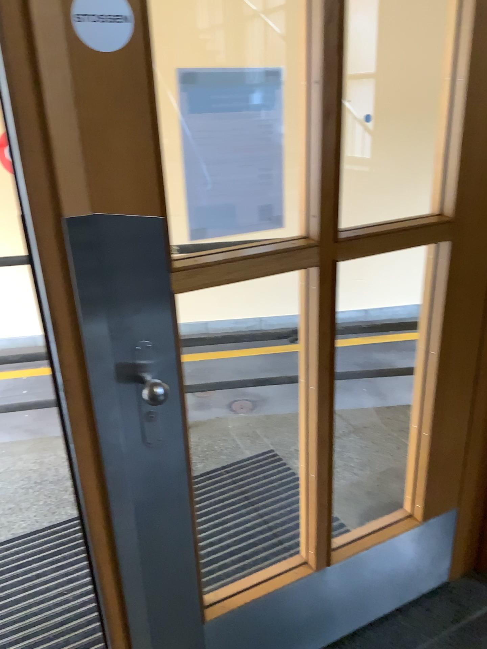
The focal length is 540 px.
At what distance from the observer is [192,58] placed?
0.94 m

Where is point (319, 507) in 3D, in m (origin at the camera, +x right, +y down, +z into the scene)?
(0.20, 0.49, 1.40)

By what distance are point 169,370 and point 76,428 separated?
0.21 metres

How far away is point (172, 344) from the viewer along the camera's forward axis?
3.42ft

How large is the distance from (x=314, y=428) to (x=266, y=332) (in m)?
1.28

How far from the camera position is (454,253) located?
130cm

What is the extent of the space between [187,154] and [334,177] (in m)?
0.31

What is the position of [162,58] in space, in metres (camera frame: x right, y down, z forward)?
(-0.13, -0.43, 0.90)

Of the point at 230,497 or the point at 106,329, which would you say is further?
the point at 230,497

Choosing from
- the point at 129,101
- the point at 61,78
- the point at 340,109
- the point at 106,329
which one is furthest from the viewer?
the point at 340,109

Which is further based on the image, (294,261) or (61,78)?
(294,261)

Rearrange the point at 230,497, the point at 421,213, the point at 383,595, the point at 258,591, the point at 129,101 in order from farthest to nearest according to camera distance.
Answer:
the point at 230,497, the point at 383,595, the point at 258,591, the point at 421,213, the point at 129,101

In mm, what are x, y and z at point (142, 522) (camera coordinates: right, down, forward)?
(-214, 437, 1153)

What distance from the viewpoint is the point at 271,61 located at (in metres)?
1.02

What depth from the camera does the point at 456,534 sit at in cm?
173

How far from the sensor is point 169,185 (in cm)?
98

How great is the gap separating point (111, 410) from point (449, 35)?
3.48 ft

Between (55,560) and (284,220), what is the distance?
1.50 m

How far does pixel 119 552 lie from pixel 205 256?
0.66 m

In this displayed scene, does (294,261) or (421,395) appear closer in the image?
(294,261)

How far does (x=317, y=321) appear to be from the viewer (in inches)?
47.4

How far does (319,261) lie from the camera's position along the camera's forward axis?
44.9 inches

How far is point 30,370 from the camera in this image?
251 cm
